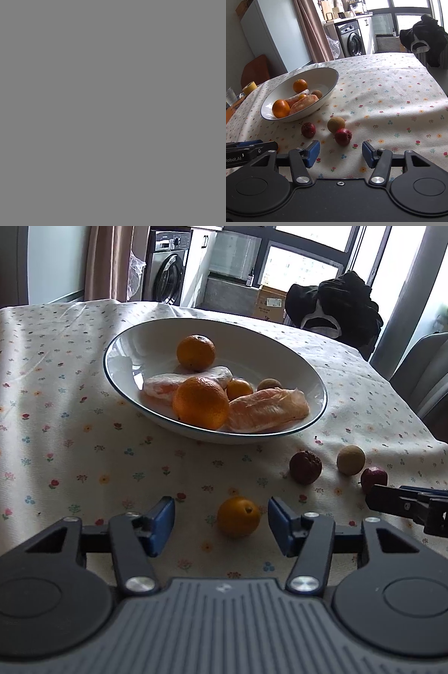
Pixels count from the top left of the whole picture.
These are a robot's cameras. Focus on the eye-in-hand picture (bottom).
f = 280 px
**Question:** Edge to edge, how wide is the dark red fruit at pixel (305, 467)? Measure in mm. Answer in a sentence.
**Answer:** The real width of the dark red fruit at pixel (305, 467) is roughly 25 mm.

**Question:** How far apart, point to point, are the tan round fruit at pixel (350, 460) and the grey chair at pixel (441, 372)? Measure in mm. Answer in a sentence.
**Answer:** A string stretched from the tan round fruit at pixel (350, 460) to the grey chair at pixel (441, 372) would measure 997 mm.

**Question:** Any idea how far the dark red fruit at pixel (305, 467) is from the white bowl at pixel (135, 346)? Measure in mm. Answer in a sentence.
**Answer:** The white bowl at pixel (135, 346) lies at a distance from the dark red fruit at pixel (305, 467) of about 195 mm.

